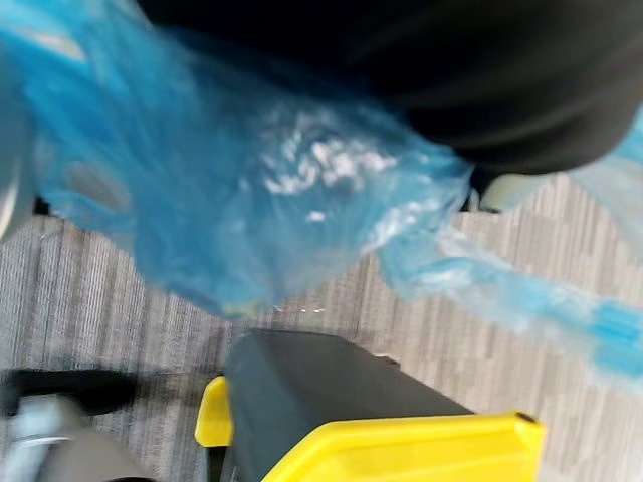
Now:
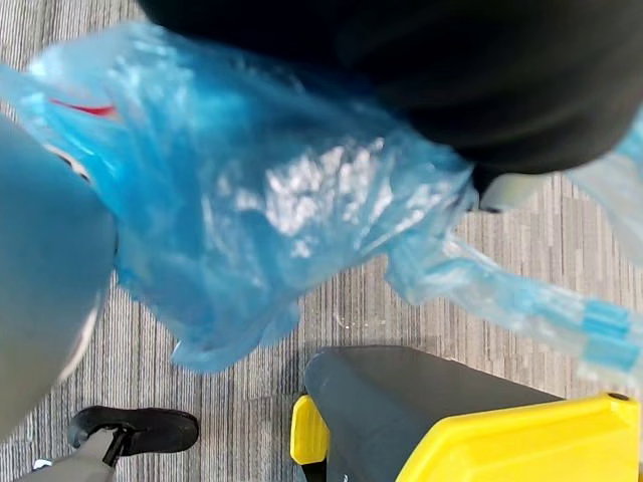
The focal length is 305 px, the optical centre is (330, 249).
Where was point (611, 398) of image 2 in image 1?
[518, 417]
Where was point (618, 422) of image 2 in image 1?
[520, 444]
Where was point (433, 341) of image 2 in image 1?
[371, 336]
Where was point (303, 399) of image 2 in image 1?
[219, 379]
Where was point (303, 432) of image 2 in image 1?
[213, 414]
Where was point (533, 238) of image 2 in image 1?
[487, 248]
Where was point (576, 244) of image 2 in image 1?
[526, 260]
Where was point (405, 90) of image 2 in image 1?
on the gripper
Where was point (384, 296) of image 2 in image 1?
[328, 284]
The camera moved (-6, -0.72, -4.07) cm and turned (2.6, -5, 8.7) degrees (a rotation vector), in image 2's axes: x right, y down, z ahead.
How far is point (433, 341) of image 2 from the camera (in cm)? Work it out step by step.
In image 1: (371, 336)
Lens distortion: small
Corrected for the turn = (371, 336) rotated by (-2.6, 5, -8.7) degrees = (413, 343)
Parallax in x = 413 - 433 = -20 px
Pixels from centre = 413 - 330 = 83 px
Depth = (focal length * move right - pixels from centre * move ahead) / parallax = (305 * (-6) - 83 * (-4.07)) / (-20) = (-1830 - (-337.81)) / (-20) = -1492.19 / (-20) = 74.6 cm
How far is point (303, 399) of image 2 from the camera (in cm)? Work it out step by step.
In image 1: (219, 379)
Lens distortion: small
Corrected for the turn = (219, 379) rotated by (-2.6, 5, -8.7) degrees = (268, 406)
Parallax in x = 268 - 303 = -35 px
Pixels from centre = 268 - 330 = -62 px
Depth = (focal length * move right - pixels from centre * move ahead) / parallax = (305 * (-6) - (-62) * (-4.07)) / (-35) = (-1830 - 252.34) / (-35) = -2082.34 / (-35) = 59.5 cm
